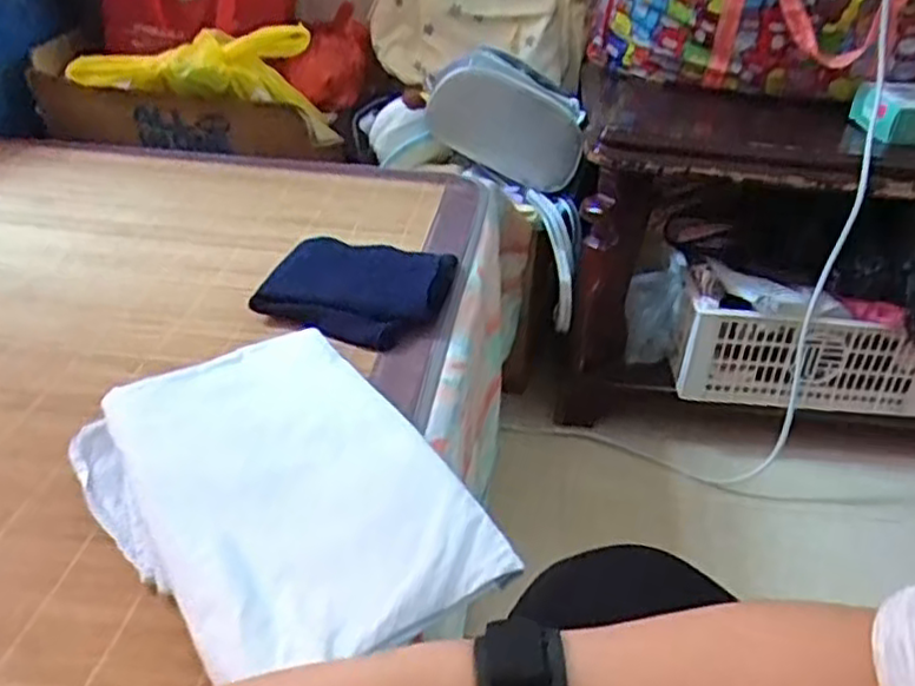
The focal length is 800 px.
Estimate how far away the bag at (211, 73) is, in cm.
98.5
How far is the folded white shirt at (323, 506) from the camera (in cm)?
51.9
